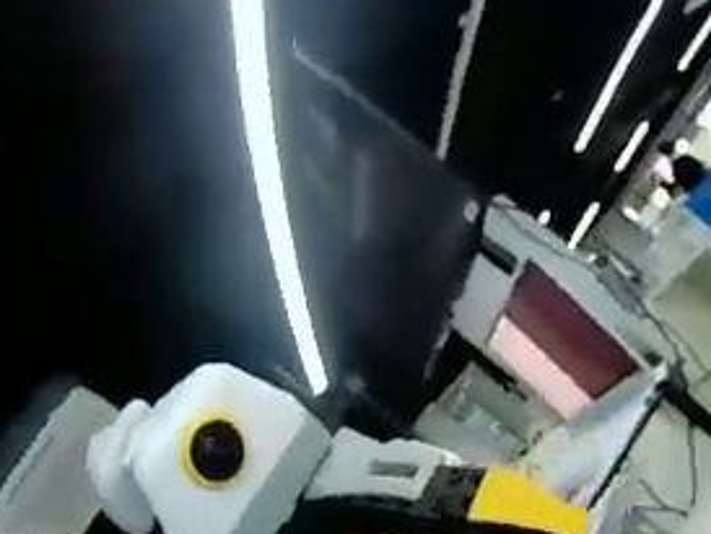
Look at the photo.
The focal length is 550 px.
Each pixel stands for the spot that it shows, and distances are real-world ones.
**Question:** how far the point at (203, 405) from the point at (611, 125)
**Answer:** approx. 561.2 cm

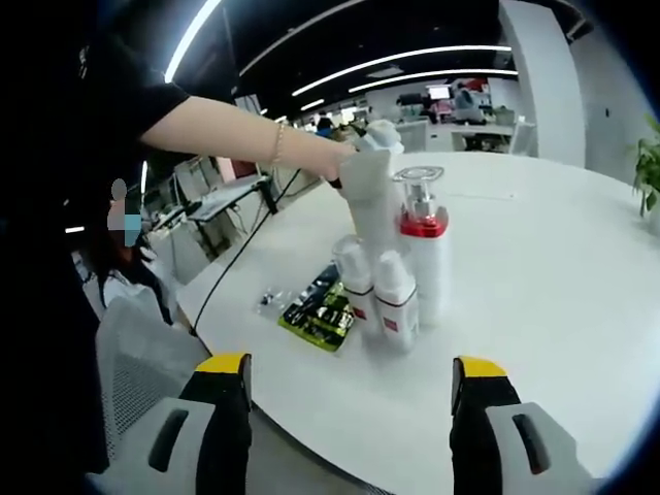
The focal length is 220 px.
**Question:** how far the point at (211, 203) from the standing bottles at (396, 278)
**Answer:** approx. 76.7 cm

